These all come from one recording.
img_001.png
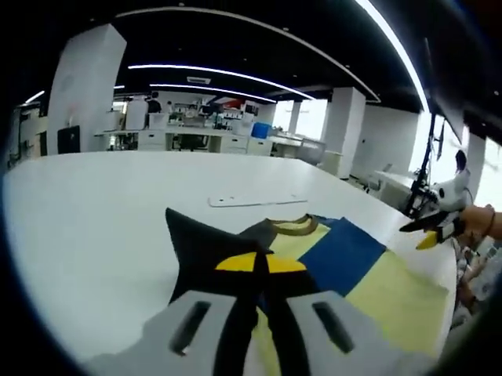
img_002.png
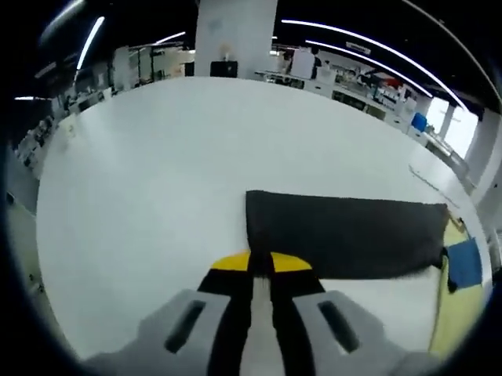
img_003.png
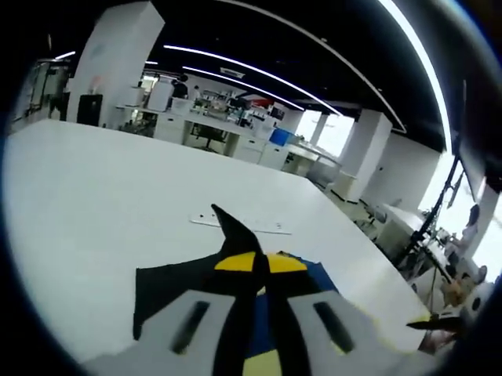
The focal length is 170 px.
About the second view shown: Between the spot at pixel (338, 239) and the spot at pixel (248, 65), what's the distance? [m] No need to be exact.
2.7 m

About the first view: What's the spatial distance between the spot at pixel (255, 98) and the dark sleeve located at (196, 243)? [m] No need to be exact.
6.8 m

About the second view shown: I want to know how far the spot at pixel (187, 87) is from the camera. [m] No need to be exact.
0.7 m

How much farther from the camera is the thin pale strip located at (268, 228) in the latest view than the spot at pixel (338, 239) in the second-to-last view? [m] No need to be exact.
0.3 m

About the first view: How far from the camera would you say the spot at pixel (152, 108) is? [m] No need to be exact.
3.1 m

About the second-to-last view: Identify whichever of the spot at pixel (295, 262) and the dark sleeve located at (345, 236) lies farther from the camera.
the dark sleeve located at (345, 236)

